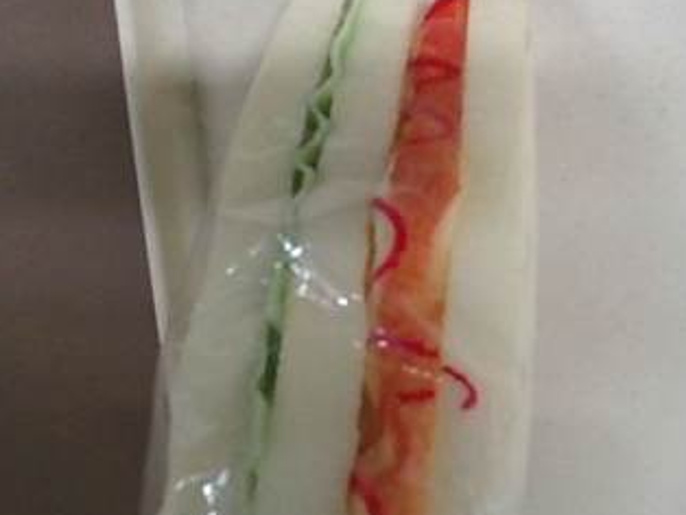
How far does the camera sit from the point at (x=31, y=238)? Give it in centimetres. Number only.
20.9

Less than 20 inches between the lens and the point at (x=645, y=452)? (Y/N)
Y.

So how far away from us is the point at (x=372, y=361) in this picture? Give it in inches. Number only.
4.5

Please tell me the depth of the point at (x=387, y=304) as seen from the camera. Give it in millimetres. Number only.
117

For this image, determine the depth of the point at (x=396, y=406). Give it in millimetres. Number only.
111

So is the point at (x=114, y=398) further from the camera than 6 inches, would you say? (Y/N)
Y.

